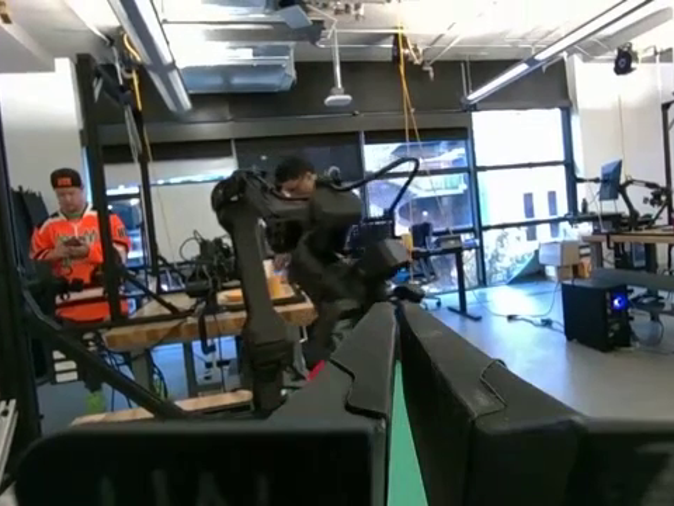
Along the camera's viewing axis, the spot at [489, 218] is 521.1 centimeters out.
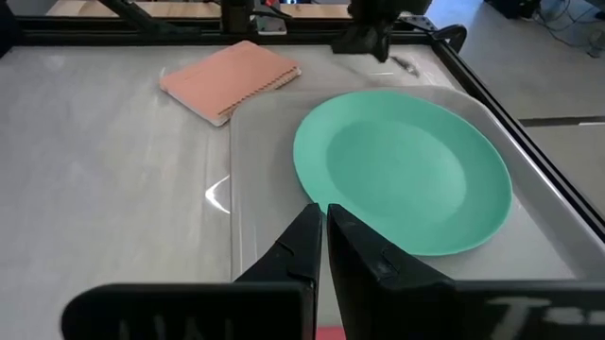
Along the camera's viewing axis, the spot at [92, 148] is 36.2 centimeters out.
